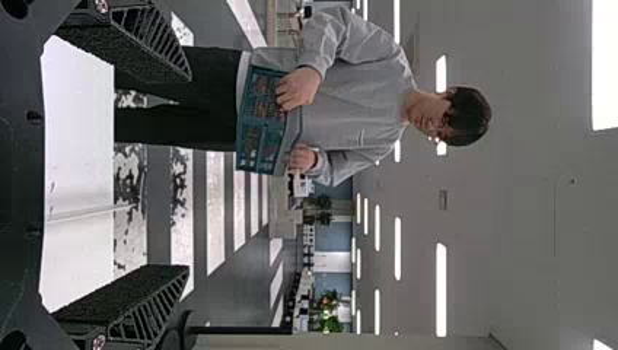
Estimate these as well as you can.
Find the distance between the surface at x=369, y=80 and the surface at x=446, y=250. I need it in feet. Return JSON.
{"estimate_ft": 10.6}
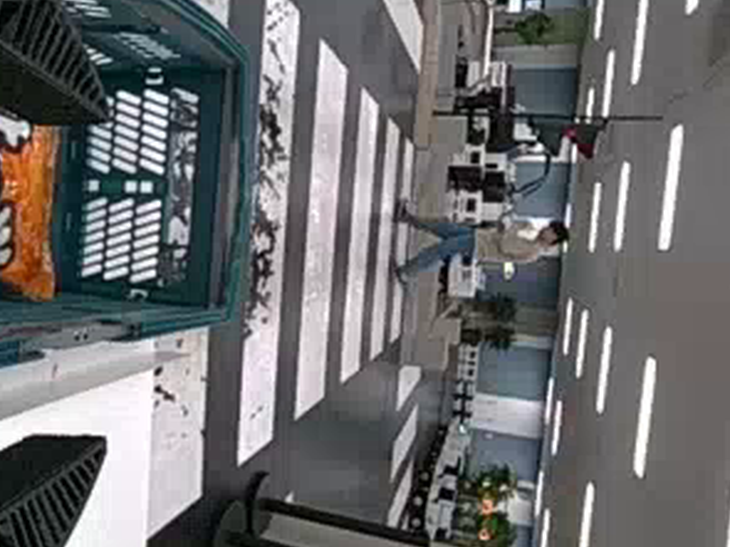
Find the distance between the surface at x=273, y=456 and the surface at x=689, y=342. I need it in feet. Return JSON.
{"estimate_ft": 12.7}
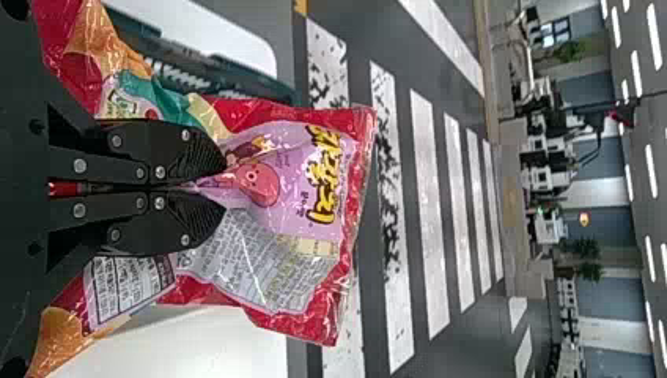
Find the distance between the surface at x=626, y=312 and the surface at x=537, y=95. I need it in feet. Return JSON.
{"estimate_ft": 29.1}
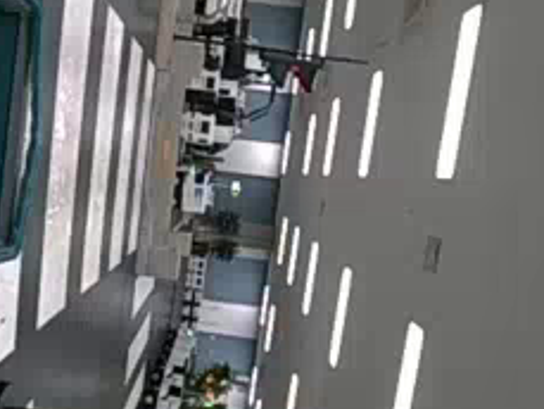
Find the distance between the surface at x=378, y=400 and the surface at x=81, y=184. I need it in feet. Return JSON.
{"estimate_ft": 10.8}
